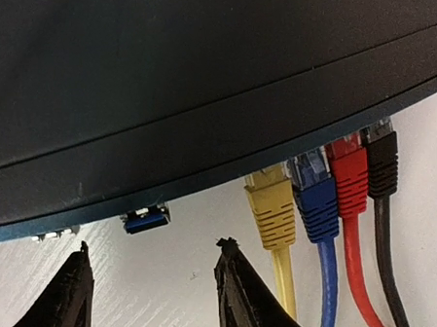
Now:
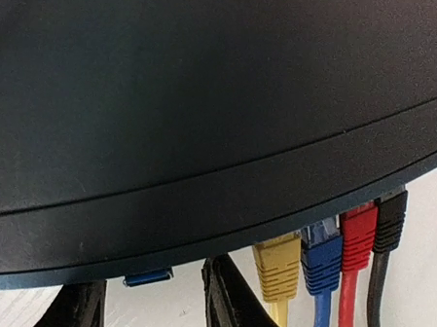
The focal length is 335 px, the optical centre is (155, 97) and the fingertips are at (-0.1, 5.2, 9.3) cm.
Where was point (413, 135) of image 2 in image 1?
[385, 71]
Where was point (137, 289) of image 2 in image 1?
[140, 246]
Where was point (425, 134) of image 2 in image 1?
[399, 70]
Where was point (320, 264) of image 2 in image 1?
[315, 207]
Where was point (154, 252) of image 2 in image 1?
[148, 188]
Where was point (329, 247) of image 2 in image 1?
[322, 190]
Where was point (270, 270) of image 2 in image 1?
[264, 213]
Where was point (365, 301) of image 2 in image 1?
[373, 249]
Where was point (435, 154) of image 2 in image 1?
[411, 90]
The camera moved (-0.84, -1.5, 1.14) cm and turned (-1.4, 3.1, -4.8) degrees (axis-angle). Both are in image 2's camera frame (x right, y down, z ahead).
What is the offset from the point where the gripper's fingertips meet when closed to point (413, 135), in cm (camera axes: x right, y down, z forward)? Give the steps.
In image 1: (385, 71)
Lens distortion: too large to triangulate
Depth ~ 7.4 cm
Right of the camera ~ 7.2 cm
Down from the camera ~ 1.1 cm
From the fingertips = (right, down, depth) - fingertips = (7.2, 1.1, 7.4) - (-0.1, 5.2, 9.3) = (7.3, -4.1, -1.9) cm
Between the fingers? no
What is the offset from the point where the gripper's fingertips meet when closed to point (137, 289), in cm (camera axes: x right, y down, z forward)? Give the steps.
In image 1: (140, 246)
Lens distortion: too large to triangulate
Depth ~ 11.3 cm
Right of the camera ~ -0.7 cm
Down from the camera ~ 7.3 cm
From the fingertips = (right, down, depth) - fingertips = (-0.7, 7.3, 11.3) - (-0.1, 5.2, 9.3) = (-0.6, 2.1, 2.0) cm
Between the fingers? no
